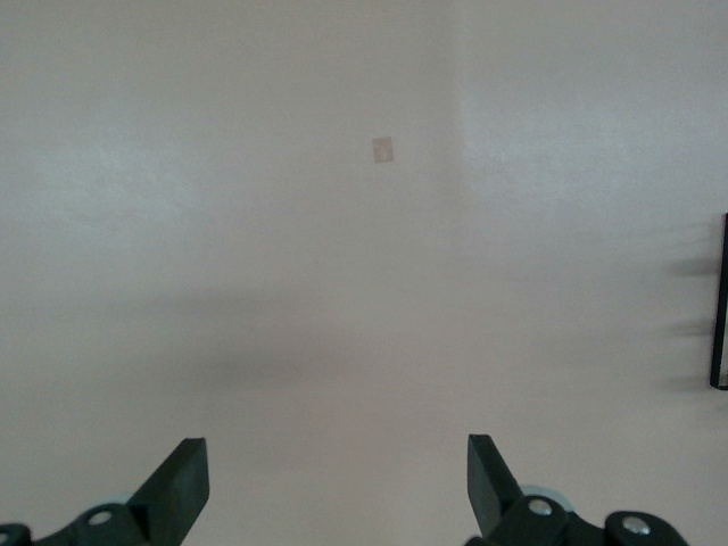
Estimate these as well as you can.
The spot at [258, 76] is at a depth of 54 centimetres.
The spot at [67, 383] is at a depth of 60 centimetres.
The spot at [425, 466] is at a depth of 59 centimetres.
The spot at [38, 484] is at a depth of 62 centimetres.
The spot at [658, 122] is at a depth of 53 centimetres.
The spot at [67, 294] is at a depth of 59 centimetres.
